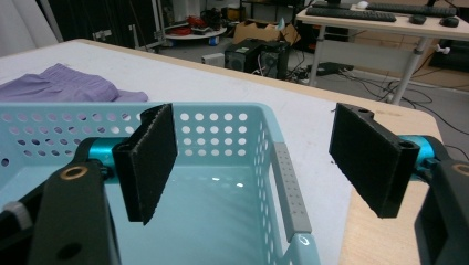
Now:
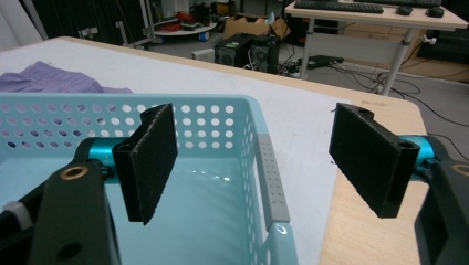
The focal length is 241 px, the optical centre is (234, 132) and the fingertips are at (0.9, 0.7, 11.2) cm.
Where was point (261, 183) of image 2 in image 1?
[279, 192]
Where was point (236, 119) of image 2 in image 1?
[249, 127]
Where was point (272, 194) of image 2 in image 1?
[292, 204]
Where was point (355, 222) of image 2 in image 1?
[372, 235]
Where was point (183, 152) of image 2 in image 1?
[194, 160]
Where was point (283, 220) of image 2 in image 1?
[305, 231]
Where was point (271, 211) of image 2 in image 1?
[292, 221]
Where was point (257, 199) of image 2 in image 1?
[274, 208]
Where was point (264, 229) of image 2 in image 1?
[284, 240]
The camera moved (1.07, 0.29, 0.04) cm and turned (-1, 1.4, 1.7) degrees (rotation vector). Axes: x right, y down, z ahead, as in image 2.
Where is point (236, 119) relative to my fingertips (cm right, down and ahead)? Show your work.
Same point in image 1: (249, 127)
Lens distortion: small
Corrected for the turn = (249, 127) rotated by (1, -1.4, -1.7) degrees = (243, 122)
Disparity in x = 243 − 236 = 7 px, too small to triangulate
Depth ≈ 26.5 cm
Right of the camera = (x − centre x) × depth / focal length = (236 − 234) × 26.5 / 241 = 0.2 cm
Down from the camera = (y − centre y) × depth / focal length = (119 − 132) × 26.5 / 241 = -1.4 cm
Offset = (right, down, depth) − fingertips = (0.2, -1.4, 26.5) − (0.9, 0.7, 11.2) = (-0.7, -2.1, 15.3) cm
Between the fingers? no
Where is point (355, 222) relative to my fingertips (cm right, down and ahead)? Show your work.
Same point in image 1: (372, 235)
Lens distortion: small
Corrected for the turn = (372, 235) rotated by (1, -1.4, -1.7) degrees = (366, 225)
Disparity in x = 366 − 355 = 11 px
Pixels from centre = 366 − 234 = 132 px
Depth = (focal length × move right − pixels from centre × move ahead) / disparity = (241 × 1.07 − 132 × 0.04) / 11 = (257.87 − 5.28) / 11 = 252.59 / 11 = 23.0 cm
Right of the camera ≈ 11.7 cm
Down from the camera ≈ 8.7 cm
Offset = (right, down, depth) − fingertips = (11.7, 8.7, 23.0) − (0.9, 0.7, 11.2) = (10.8, 8.0, 11.8) cm
Between the fingers? no
